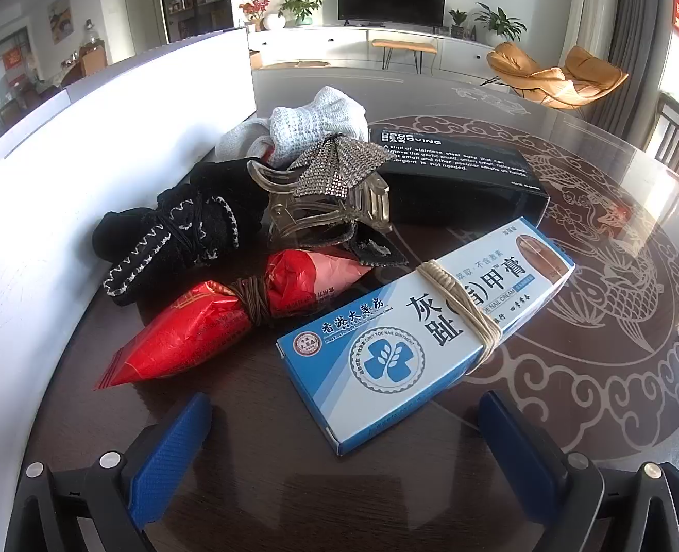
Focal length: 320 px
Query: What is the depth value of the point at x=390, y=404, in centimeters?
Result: 8.6 cm
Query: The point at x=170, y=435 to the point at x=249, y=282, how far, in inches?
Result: 2.5 in
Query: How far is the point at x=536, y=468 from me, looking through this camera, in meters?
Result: 0.061 m
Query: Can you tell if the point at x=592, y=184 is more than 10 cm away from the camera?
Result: yes
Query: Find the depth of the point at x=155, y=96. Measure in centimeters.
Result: 15.8 cm
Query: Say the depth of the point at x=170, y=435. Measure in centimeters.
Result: 7.4 cm
